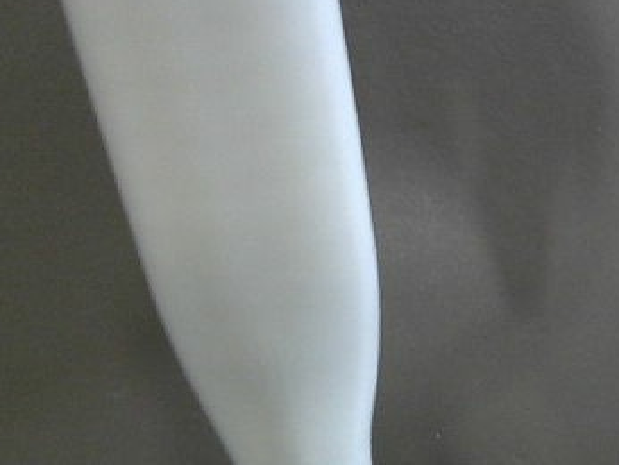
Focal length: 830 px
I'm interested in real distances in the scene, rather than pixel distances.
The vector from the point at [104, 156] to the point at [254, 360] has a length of 7.2 cm.
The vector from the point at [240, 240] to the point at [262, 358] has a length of 2.1 cm.
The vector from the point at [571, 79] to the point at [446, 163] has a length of 3.6 cm.
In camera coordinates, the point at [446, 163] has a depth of 19.6 cm.
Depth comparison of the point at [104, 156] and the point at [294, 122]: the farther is the point at [104, 156].
